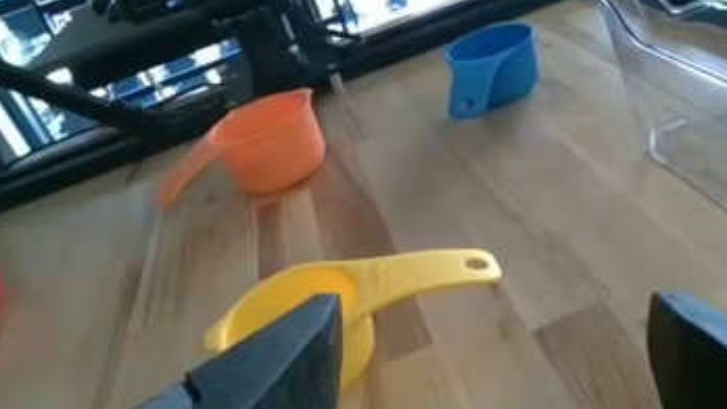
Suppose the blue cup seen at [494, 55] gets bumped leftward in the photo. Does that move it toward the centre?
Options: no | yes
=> yes
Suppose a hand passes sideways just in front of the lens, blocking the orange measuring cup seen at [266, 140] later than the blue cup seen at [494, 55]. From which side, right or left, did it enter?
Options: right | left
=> right
